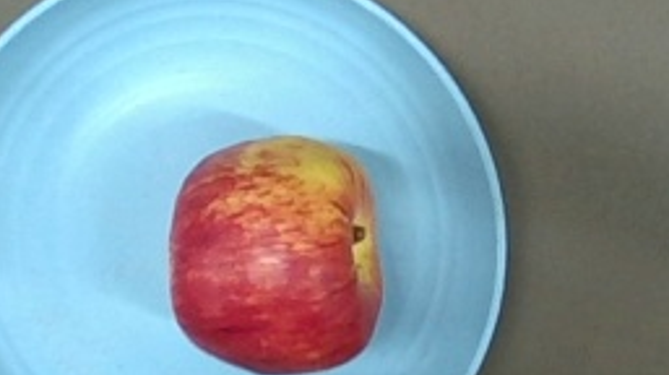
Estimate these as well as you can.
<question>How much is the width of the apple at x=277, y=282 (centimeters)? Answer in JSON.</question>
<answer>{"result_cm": 6.1}</answer>
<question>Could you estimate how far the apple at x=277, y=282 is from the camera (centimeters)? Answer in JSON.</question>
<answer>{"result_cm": 28.6}</answer>
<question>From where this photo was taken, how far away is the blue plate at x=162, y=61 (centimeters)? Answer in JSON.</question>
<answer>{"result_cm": 34.2}</answer>
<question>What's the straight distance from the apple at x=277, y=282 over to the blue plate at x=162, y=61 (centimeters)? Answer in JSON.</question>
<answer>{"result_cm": 10.1}</answer>
